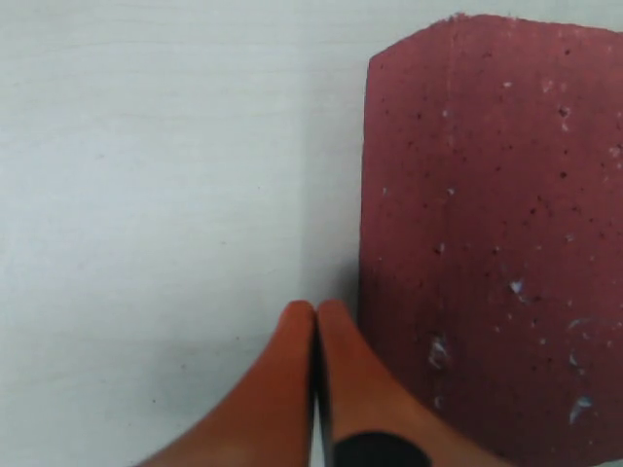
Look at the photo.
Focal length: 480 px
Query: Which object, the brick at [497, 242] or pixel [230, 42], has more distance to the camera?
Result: pixel [230, 42]
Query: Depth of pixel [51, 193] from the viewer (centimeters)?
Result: 13.2 centimeters
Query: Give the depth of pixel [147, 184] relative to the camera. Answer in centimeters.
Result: 13.9 centimeters
